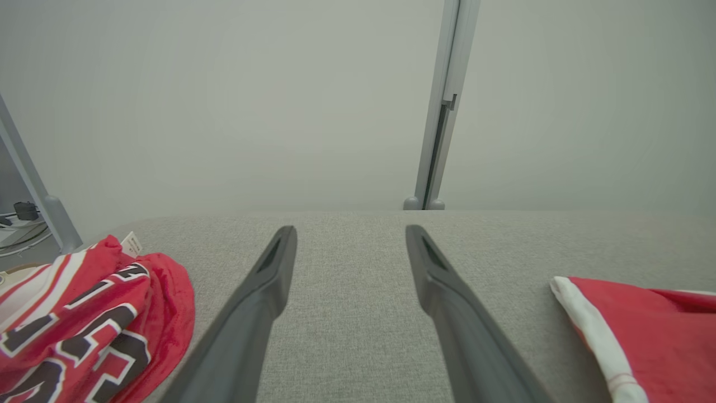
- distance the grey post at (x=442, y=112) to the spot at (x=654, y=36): 483 mm
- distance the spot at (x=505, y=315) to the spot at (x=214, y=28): 684 mm
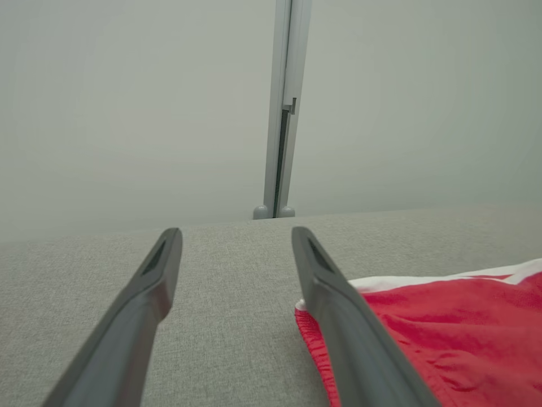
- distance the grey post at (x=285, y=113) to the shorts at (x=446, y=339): 543 mm
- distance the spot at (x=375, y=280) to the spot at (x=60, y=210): 680 mm
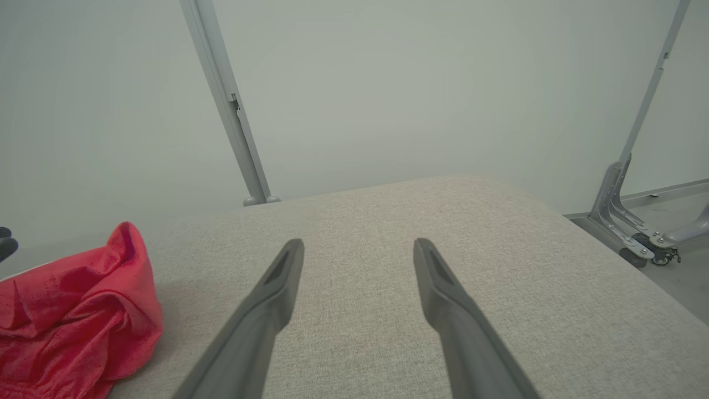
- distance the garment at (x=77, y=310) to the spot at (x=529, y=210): 459 mm
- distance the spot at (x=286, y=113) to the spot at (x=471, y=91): 441 mm
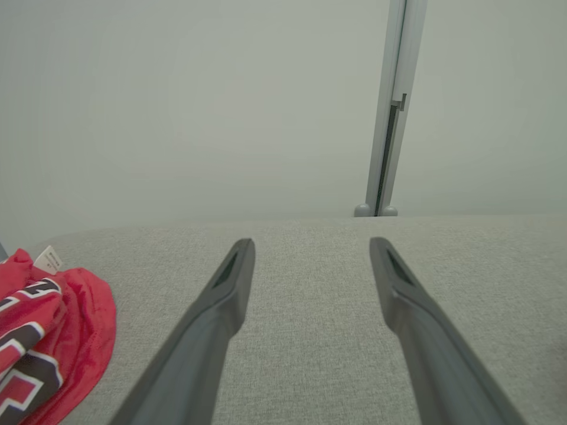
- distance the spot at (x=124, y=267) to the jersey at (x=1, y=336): 157 mm
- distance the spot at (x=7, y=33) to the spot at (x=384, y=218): 761 mm
